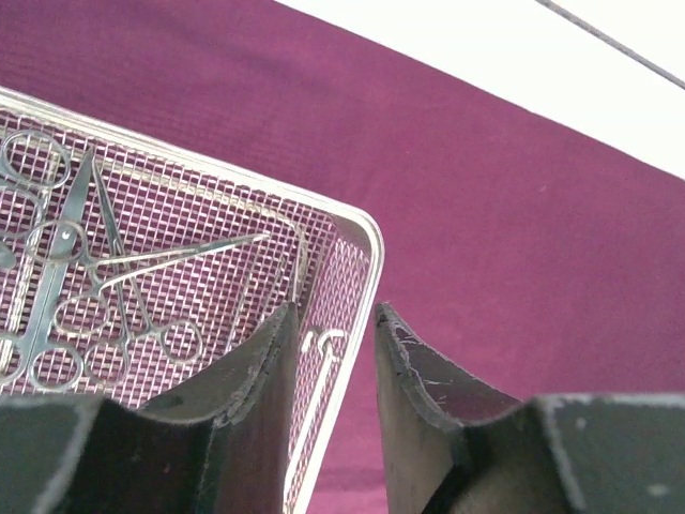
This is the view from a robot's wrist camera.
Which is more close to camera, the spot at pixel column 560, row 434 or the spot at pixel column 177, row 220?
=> the spot at pixel column 560, row 434
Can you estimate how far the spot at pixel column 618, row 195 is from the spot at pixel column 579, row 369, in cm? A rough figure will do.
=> 16 centimeters
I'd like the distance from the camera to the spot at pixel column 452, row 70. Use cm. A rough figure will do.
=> 32 centimeters
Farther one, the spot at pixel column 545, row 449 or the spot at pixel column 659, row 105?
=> the spot at pixel column 659, row 105
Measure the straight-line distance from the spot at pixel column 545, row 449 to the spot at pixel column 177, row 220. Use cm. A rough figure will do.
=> 26 centimeters
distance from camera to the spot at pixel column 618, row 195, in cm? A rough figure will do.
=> 40 centimeters
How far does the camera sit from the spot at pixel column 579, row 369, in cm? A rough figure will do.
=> 43 centimeters
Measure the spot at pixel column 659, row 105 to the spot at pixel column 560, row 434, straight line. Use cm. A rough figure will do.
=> 48 centimeters
